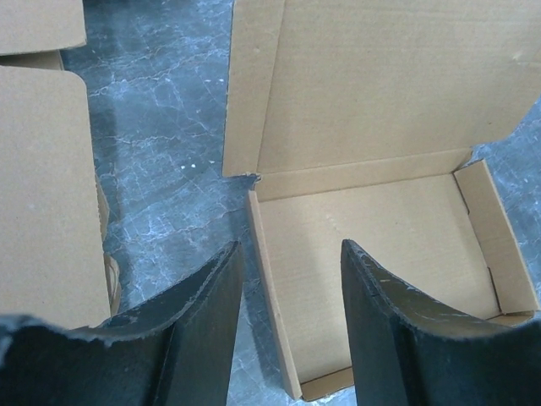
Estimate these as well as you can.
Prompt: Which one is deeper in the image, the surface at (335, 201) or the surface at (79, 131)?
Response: the surface at (335, 201)

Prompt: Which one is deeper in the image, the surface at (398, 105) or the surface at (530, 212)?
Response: the surface at (530, 212)

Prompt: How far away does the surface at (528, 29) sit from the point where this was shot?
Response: 211 mm

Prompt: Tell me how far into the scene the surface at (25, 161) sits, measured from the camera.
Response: 203 mm

